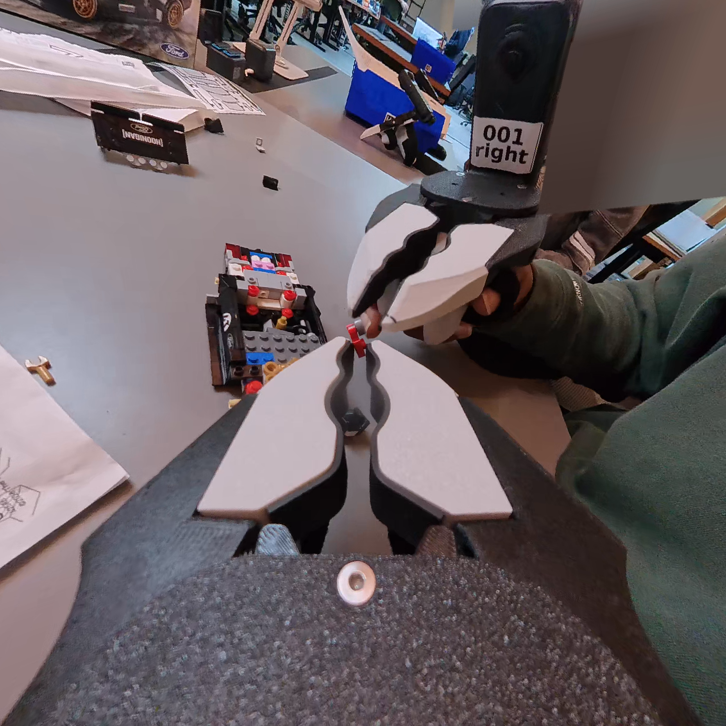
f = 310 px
Which is at a greater distance from the camera, the spot at pixel (397,616) or the spot at pixel (179,353)? -> The spot at pixel (179,353)
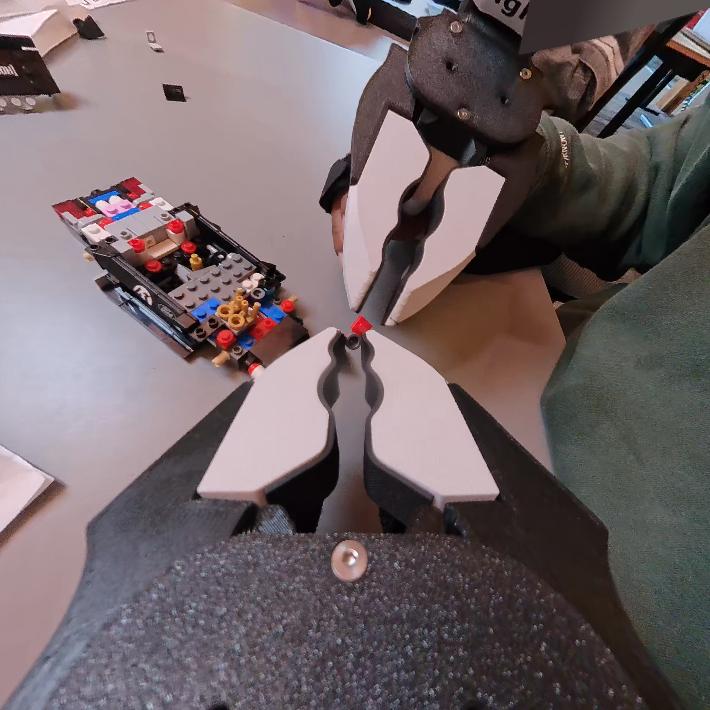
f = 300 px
Which is at a greater distance from the camera, the spot at pixel (68,379) or the spot at pixel (201,48)? -> The spot at pixel (201,48)
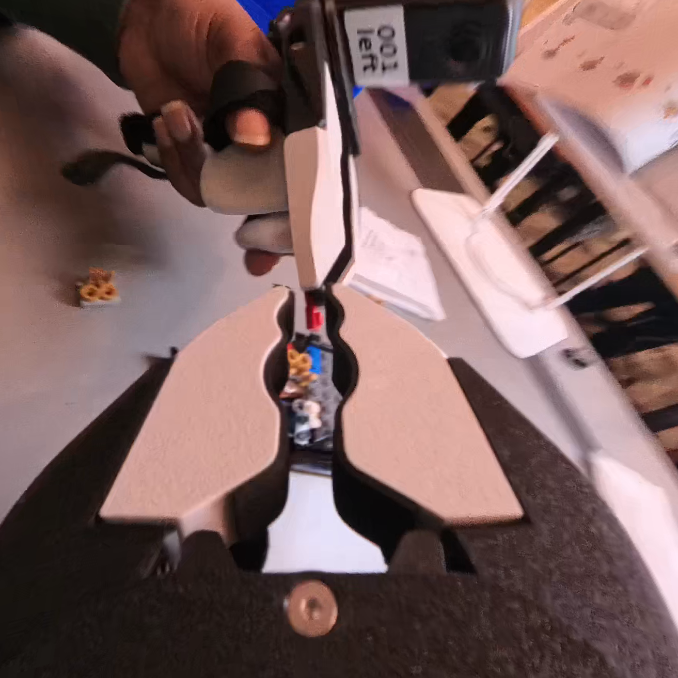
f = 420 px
Which is at a greater distance from the camera, the spot at pixel (662,33) or the spot at pixel (487,24)? -> The spot at pixel (662,33)
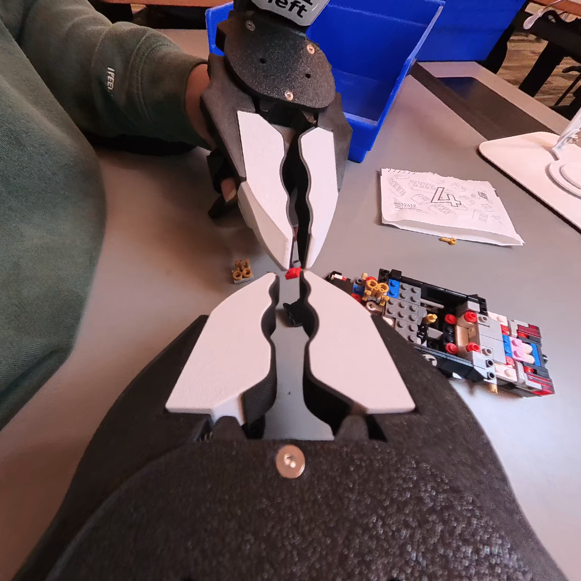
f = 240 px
Which is at a greater distance from the camera, the spot at pixel (580,9) or the spot at pixel (425,144)? -> The spot at pixel (580,9)
